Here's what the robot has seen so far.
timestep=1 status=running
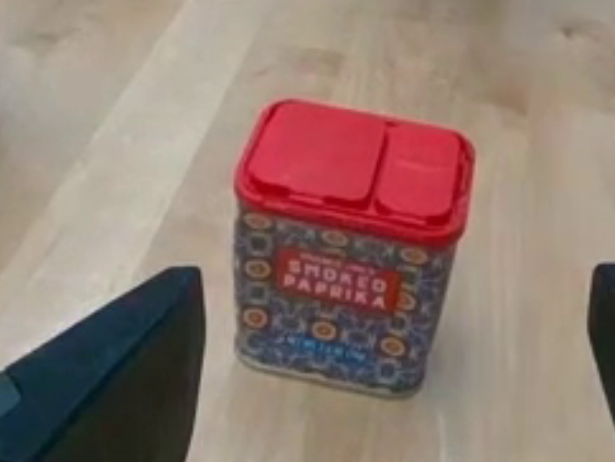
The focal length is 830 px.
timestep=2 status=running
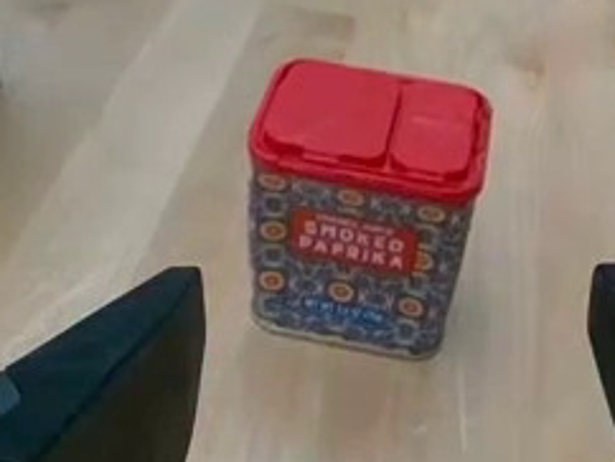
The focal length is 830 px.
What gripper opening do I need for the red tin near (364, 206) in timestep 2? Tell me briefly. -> The true width of the red tin near (364, 206) in timestep 2 is 2.4 inches.
